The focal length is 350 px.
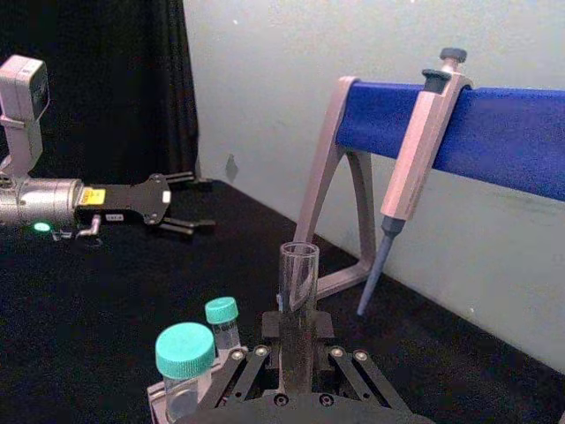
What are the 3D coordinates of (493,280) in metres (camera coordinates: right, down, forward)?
(0.242, 0.078, 0.392)

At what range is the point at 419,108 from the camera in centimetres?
26.6

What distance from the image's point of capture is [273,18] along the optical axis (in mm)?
627

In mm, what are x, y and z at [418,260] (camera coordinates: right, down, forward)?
(187, 65, 470)

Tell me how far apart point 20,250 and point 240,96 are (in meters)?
0.51

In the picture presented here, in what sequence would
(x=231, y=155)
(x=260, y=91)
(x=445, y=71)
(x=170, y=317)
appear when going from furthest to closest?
(x=231, y=155)
(x=260, y=91)
(x=170, y=317)
(x=445, y=71)

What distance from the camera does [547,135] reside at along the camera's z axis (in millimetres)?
226

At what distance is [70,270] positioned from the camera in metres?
0.51

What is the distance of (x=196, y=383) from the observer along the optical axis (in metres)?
0.20

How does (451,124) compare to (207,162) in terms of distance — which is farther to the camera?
(207,162)

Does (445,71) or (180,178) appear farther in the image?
(180,178)

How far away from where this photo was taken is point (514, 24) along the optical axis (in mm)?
328

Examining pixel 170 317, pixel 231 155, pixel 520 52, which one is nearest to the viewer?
pixel 520 52

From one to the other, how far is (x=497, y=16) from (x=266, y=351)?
1.265ft

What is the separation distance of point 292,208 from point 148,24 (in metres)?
0.64

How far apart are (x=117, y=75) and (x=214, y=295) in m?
0.72

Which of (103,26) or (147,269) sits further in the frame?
(103,26)

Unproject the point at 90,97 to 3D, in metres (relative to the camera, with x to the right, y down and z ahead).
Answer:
(-0.485, -0.293, 0.881)

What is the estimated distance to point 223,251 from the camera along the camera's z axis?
0.58 metres

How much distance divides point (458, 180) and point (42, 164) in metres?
0.93

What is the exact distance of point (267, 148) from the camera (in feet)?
2.41

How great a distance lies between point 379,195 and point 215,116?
0.55m

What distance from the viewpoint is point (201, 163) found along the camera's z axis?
1043 mm
